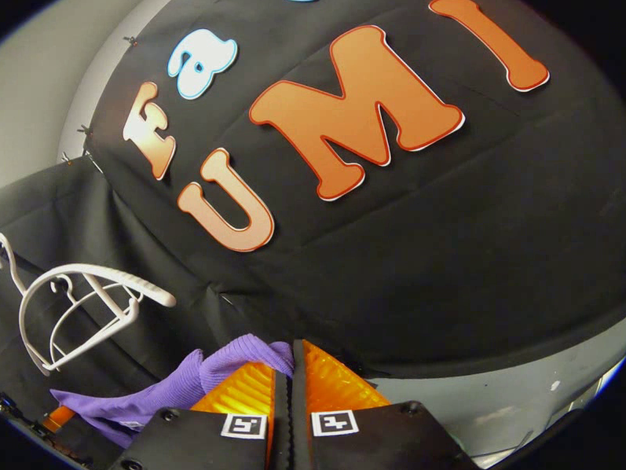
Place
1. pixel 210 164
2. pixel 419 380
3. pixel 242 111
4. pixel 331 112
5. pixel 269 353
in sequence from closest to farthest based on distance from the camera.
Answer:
pixel 269 353 → pixel 331 112 → pixel 242 111 → pixel 210 164 → pixel 419 380

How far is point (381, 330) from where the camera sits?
811 millimetres

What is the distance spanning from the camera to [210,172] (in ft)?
2.21

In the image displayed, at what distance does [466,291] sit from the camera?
0.60 m

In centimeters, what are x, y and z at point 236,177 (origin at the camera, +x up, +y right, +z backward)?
(18.3, -21.1, -65.4)

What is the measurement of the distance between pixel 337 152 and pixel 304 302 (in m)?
0.59

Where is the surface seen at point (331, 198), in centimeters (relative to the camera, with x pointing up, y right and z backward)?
(9.9, 4.6, -59.5)

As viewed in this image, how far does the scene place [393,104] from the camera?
436mm

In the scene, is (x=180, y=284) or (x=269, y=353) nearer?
(x=269, y=353)

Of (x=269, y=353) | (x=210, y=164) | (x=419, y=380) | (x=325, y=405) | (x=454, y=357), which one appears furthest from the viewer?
(x=419, y=380)

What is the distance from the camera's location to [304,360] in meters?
0.11

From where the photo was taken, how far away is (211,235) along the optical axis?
32.95 inches

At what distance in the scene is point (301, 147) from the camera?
21.75 inches

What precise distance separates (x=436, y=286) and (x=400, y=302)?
129 millimetres

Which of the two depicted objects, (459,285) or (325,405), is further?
(459,285)

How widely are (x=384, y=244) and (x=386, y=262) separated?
0.07 m

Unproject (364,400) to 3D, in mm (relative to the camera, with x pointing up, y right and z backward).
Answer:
(-74, 23, -78)

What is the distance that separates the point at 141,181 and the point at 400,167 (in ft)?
3.10

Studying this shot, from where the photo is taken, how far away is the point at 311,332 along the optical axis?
975 mm

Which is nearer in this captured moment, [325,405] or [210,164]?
[325,405]

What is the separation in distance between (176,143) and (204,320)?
74.9 centimetres

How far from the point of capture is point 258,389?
0.282ft

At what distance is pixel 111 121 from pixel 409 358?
5.768ft
